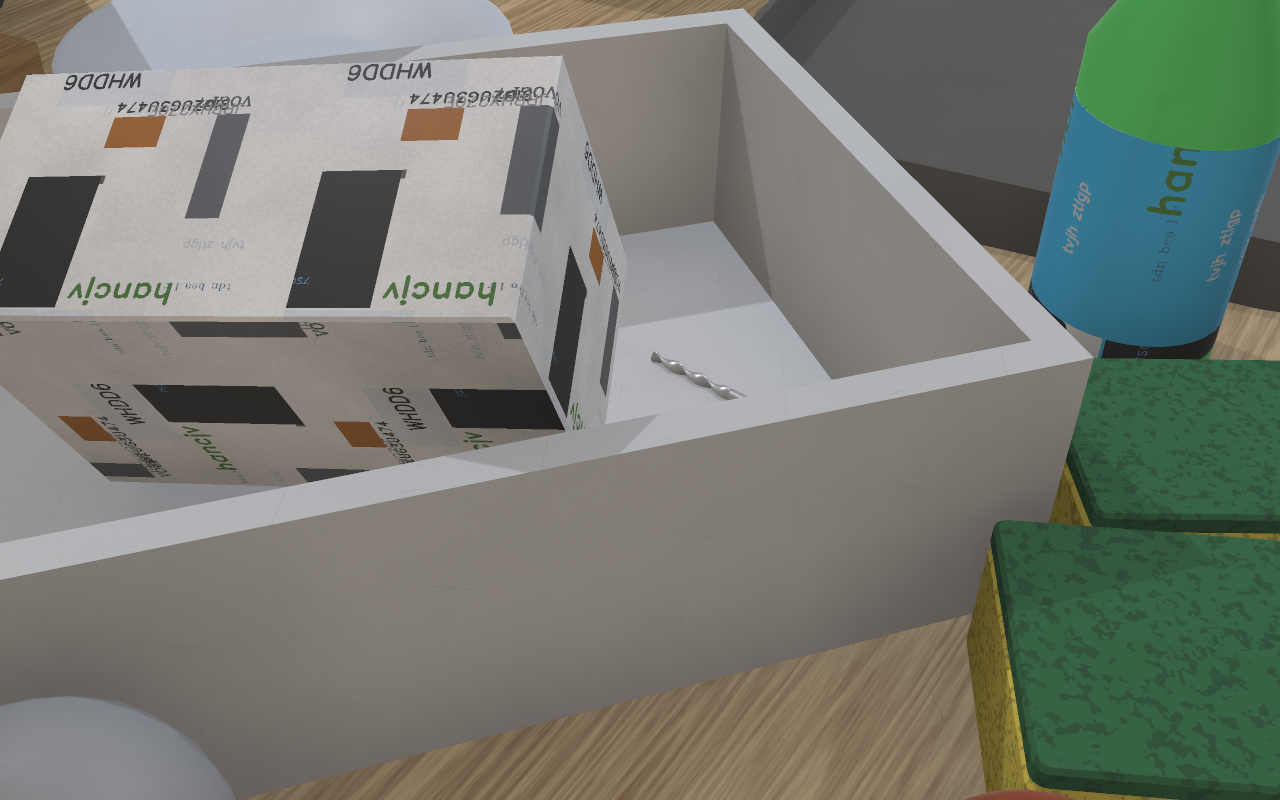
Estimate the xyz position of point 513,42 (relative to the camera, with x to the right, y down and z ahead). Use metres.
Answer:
(-0.039, -0.109, 0.431)

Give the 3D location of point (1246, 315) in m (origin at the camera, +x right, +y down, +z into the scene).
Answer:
(0.196, -0.027, 0.458)

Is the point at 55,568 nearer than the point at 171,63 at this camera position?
Yes

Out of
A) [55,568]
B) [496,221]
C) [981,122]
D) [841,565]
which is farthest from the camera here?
[981,122]

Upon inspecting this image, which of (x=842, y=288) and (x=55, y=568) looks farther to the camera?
(x=842, y=288)

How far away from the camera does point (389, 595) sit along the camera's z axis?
0.28m

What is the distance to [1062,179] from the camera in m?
0.40

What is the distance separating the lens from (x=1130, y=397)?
1.193ft

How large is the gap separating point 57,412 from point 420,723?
0.375 feet

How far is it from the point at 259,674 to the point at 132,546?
4.2 cm

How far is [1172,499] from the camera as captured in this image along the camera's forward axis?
0.33 metres

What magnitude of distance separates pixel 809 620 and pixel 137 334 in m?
0.16

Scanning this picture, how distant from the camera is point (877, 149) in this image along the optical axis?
0.38 metres

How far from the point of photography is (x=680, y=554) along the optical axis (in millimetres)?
301

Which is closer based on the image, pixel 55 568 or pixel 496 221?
pixel 55 568

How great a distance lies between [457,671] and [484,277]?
0.09 m

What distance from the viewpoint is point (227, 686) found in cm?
28.0

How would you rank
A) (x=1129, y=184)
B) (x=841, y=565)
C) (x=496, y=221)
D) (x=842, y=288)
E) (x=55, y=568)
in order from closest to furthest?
(x=55, y=568)
(x=496, y=221)
(x=841, y=565)
(x=1129, y=184)
(x=842, y=288)

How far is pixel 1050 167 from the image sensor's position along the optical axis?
1.730 feet

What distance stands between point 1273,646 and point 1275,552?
0.03m

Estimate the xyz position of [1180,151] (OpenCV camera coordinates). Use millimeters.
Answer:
(140, -64, 365)

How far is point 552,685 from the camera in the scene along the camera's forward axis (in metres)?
0.31

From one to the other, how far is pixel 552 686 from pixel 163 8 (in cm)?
40.0
